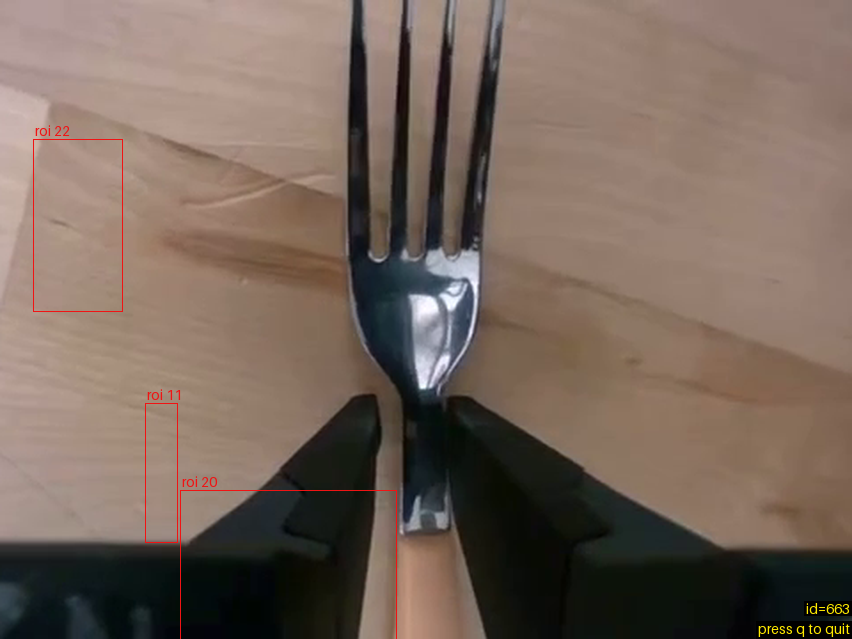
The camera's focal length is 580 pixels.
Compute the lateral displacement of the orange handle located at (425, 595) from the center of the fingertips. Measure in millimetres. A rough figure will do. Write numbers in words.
two millimetres right
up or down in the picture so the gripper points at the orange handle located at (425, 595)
down
